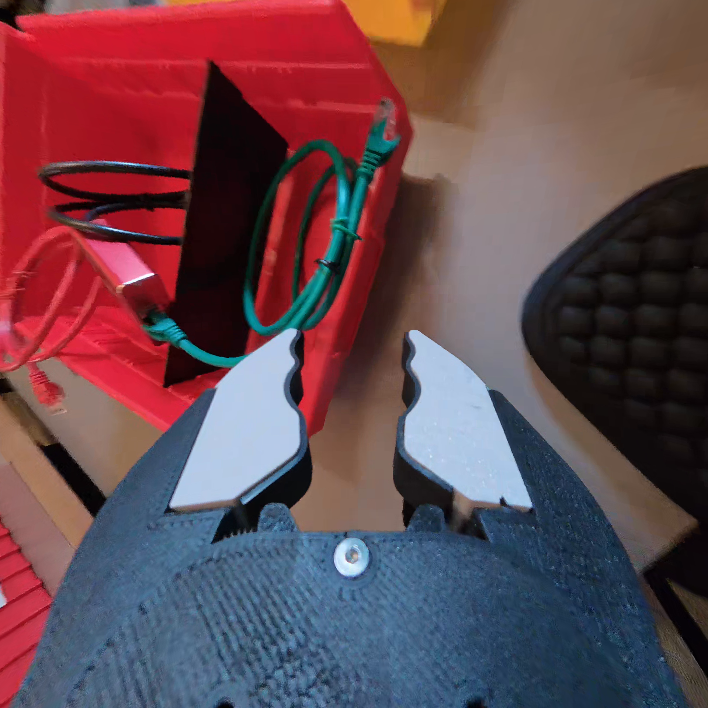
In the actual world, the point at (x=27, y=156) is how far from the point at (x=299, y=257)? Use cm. ~22.0 centimetres
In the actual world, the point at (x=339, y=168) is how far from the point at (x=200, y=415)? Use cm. ~13.8 centimetres
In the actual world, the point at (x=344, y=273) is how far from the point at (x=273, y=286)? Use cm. ~11.1 centimetres
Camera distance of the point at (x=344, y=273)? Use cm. ~15.1 centimetres
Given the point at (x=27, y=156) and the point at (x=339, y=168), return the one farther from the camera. The point at (x=27, y=156)
